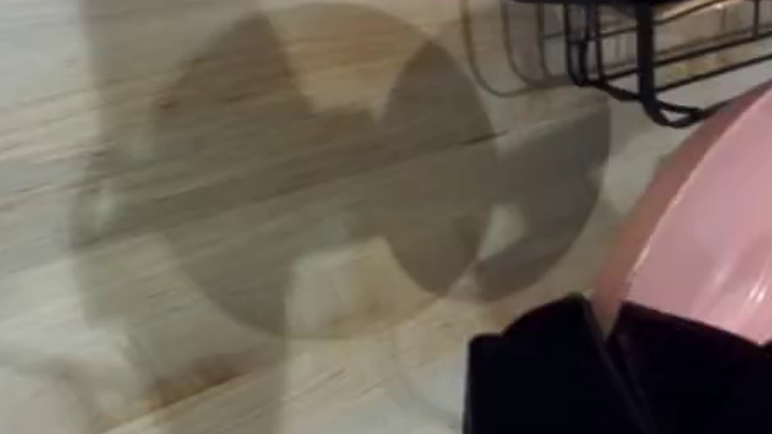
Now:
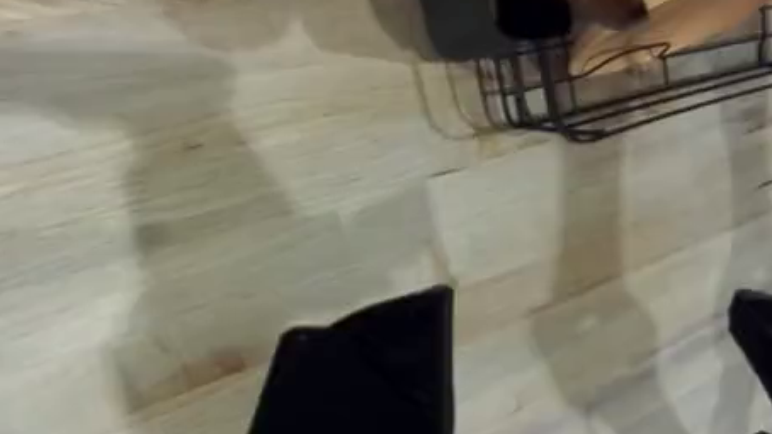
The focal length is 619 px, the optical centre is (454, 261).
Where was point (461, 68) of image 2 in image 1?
[519, 5]
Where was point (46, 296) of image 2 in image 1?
out of view
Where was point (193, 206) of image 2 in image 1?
[168, 184]
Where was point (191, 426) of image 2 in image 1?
out of view
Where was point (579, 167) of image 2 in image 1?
[638, 131]
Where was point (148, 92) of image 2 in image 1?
[103, 27]
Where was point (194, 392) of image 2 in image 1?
[172, 407]
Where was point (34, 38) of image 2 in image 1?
out of view
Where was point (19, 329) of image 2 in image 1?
out of view
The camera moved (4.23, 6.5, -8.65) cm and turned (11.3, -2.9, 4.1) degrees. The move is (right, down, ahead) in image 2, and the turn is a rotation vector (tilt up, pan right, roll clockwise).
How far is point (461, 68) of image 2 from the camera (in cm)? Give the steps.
Same point in image 1: (519, 5)
Lens distortion: small
Corrected for the turn = (519, 5) rotated by (-11.3, 2.9, -4.1) degrees = (533, 133)
Disparity in x = 533 - 461 = 72 px
Pixels from centre = 533 - 454 = 79 px
Depth = (focal length * move right - pixels from centre * move ahead) / disparity = (619 * 4.23 - 79 * (-8.65)) / 72 = (2618.37 - (-683.35)) / 72 = 3301.72 / 72 = 45.9 cm
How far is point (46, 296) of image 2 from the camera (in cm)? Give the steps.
Same point in image 1: out of view, so can't triangulate
Depth: about 34.9 cm
